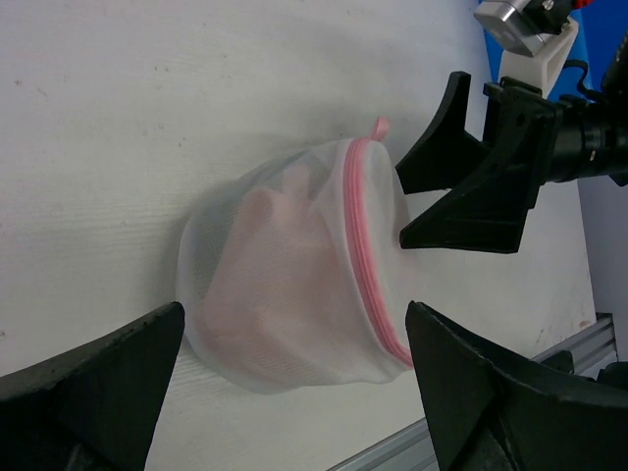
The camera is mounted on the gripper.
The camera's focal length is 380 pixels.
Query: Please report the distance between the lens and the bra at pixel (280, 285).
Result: roughly 21 cm
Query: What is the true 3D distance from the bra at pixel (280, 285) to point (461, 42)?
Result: roughly 48 cm
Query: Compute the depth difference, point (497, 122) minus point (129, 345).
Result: roughly 20 cm
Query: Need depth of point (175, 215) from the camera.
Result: roughly 28 cm
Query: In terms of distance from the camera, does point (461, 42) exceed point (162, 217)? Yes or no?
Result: yes
